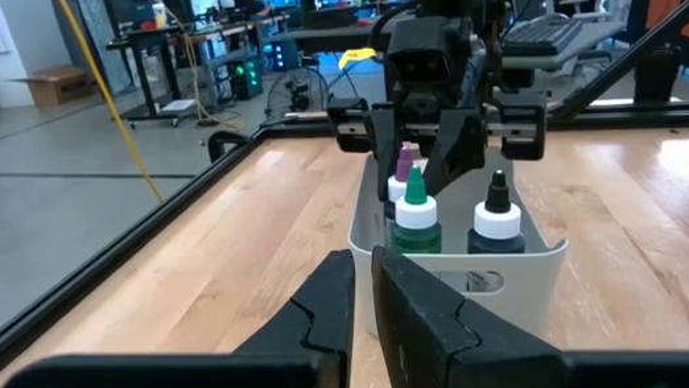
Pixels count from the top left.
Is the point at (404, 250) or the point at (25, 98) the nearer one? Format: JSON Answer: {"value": "point at (404, 250)"}
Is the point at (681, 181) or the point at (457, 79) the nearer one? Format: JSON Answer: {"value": "point at (457, 79)"}
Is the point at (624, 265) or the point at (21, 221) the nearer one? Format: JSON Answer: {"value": "point at (624, 265)"}
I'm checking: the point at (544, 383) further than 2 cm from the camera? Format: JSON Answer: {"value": true}
